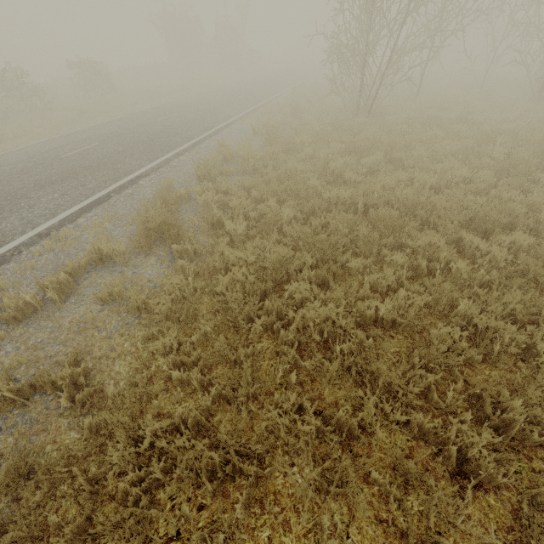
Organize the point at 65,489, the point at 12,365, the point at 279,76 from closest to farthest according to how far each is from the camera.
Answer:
the point at 65,489, the point at 12,365, the point at 279,76

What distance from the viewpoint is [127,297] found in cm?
455

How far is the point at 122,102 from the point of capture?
20484 millimetres

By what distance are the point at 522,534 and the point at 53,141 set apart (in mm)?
17026

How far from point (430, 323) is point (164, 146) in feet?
35.6

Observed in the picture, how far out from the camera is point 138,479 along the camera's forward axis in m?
2.65

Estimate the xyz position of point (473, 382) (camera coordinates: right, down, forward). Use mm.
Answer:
(2248, 1226, 3029)

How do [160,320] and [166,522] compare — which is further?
[160,320]

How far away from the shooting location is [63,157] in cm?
973

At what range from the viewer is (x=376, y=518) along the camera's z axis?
2465 millimetres

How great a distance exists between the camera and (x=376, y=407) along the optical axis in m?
3.21

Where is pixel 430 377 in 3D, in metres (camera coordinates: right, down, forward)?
(1.81, 1.21, 3.10)

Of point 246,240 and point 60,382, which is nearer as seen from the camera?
point 60,382

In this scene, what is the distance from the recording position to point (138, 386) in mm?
3326

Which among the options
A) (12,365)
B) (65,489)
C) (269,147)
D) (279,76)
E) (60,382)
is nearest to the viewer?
(65,489)

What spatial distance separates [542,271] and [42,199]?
35.3 feet

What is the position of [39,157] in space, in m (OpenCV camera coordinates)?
(-8.45, -4.15, 9.88)

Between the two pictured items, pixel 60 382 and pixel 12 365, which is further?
pixel 12 365

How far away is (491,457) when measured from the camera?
255 cm

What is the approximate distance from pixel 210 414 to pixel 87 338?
7.19ft

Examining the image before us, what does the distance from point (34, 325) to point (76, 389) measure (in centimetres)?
152

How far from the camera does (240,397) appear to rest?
3.04m

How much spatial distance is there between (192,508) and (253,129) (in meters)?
12.7
